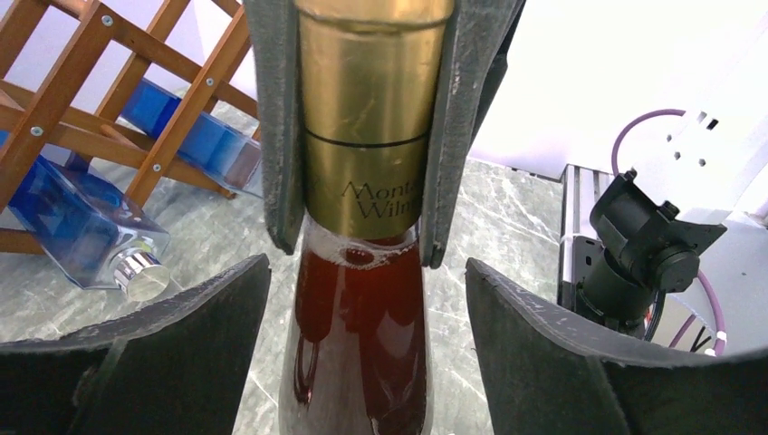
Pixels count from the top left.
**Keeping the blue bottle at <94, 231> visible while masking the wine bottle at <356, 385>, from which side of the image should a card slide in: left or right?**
right

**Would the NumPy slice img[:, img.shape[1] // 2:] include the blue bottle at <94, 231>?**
no

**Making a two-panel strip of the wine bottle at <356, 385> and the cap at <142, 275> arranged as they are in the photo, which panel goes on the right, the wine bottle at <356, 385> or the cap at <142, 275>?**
the wine bottle

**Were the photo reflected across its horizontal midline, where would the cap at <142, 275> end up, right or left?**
left

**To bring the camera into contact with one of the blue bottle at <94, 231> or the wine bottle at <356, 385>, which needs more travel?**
the blue bottle

